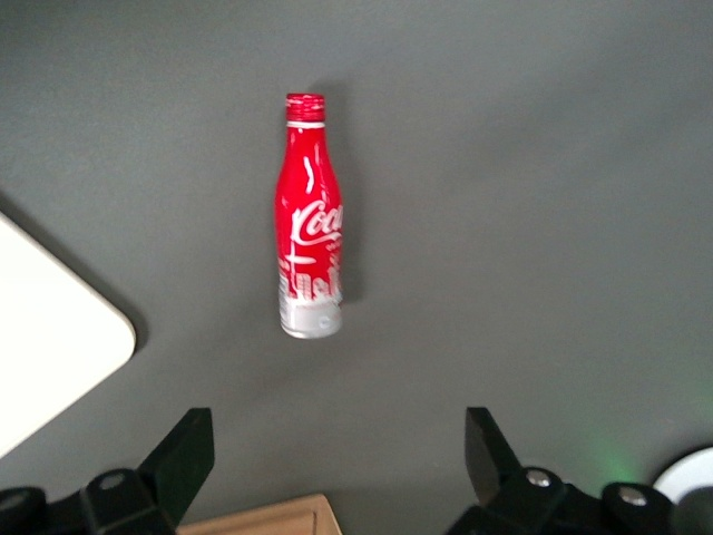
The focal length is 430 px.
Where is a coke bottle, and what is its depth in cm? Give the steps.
Position in the image: (309, 249)
Endpoints: (308, 93), (308, 338)
Size in pixels = 338 − 93 = 245 px
True size ≈ 18.5 cm
Distance from the camera = focal length × true size / size in pixels = 430 × 18.5 / 245 = 32.5 cm
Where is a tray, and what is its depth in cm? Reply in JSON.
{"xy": [45, 346], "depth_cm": 38.2}
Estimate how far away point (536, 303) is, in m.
0.414
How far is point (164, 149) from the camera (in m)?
0.326
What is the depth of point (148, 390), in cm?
41.4
